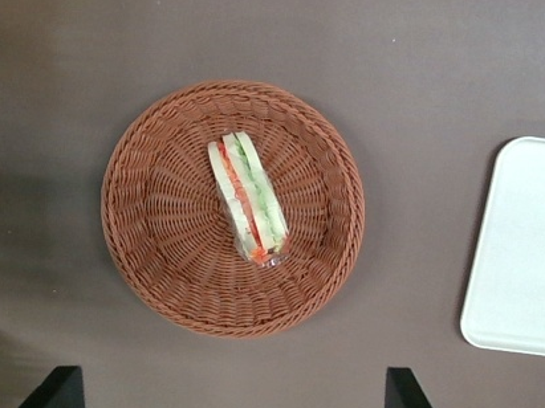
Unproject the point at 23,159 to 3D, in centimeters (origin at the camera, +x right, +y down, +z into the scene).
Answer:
(-30.3, -5.4, 62.6)

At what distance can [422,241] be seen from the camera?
0.623m

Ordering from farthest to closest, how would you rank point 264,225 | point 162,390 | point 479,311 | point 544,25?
1. point 162,390
2. point 479,311
3. point 544,25
4. point 264,225

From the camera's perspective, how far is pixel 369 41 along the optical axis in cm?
57.9

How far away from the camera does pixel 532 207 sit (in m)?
0.604

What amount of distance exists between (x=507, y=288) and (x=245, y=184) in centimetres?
35.1

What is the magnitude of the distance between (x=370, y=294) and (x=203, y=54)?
0.352 m

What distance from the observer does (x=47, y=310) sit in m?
0.666

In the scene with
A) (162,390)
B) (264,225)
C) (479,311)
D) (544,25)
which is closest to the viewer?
(264,225)

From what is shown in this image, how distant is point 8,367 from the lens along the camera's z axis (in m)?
0.686

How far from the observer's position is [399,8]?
0.570m

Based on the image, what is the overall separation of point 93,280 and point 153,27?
0.319 meters

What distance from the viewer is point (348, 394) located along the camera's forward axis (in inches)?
26.40

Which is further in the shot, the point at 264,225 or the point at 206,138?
the point at 206,138

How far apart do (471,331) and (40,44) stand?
62.4cm

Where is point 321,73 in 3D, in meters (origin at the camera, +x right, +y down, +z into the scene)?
(0.056, -0.149, 0.588)

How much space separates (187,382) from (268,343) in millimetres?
122

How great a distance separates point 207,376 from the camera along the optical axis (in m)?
0.675

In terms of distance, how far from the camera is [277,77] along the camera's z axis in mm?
591

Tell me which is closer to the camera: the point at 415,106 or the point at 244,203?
the point at 244,203

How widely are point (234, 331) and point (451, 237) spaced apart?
0.284 meters

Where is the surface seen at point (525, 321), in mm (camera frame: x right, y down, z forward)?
(316, 147, 634)
